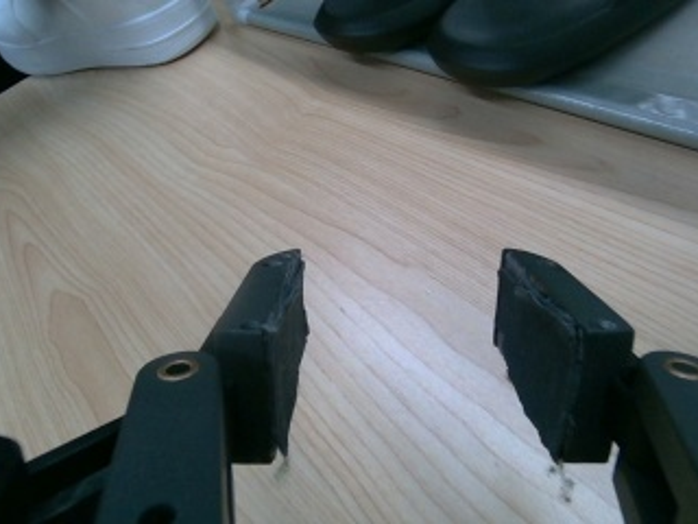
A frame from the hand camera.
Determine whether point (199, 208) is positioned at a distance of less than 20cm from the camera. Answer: Nope
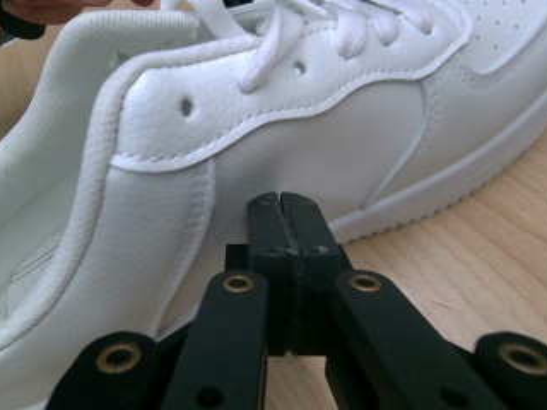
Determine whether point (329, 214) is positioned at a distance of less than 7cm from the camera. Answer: Nope
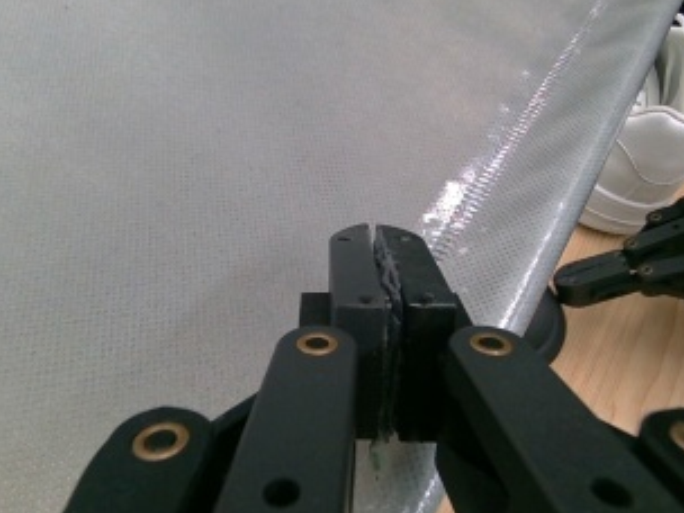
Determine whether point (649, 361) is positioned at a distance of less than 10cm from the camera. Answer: Nope
